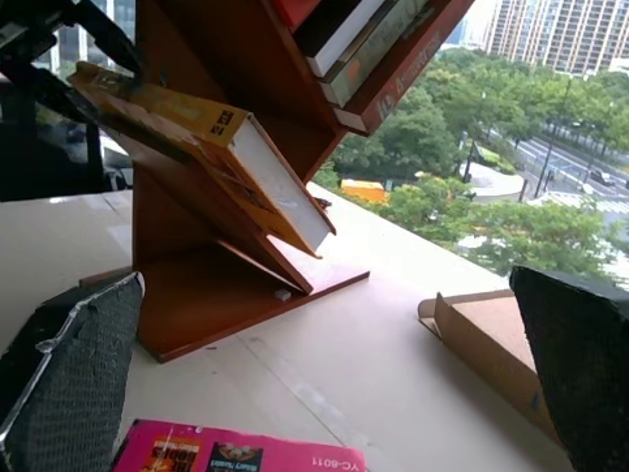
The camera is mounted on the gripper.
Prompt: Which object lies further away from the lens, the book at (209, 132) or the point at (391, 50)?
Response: point at (391, 50)

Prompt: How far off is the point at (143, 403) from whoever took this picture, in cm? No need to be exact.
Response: 37

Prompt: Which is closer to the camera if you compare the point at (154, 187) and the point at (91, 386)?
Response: point at (91, 386)

